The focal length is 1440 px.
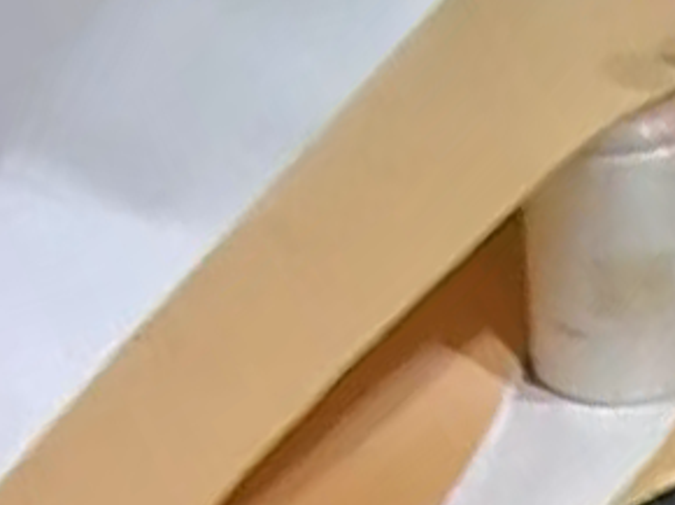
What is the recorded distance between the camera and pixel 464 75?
67.9cm

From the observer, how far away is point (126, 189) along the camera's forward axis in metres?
0.82

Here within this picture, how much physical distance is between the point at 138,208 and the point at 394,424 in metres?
0.26

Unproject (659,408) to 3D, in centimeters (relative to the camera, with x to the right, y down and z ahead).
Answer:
(15.4, 7.4, 67.3)

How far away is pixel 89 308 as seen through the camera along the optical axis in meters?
0.90

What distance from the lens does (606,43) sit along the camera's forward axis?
691 millimetres

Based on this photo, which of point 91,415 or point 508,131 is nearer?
point 91,415

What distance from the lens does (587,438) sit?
0.66m

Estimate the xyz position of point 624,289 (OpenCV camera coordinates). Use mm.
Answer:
(129, 17, 635)

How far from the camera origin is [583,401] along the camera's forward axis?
0.68 m

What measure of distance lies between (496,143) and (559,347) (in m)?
0.10

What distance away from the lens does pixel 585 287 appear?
2.094ft

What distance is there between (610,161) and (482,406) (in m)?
0.14

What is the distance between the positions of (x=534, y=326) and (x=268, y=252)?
0.14 meters

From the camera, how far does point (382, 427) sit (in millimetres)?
655

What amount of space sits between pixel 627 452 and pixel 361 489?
126mm

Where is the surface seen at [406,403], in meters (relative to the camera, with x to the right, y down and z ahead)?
(0.032, 0.070, 0.663)

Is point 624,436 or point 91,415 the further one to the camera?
point 624,436

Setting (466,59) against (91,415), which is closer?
(91,415)

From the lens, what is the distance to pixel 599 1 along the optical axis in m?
0.68

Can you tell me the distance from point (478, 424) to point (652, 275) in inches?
4.27
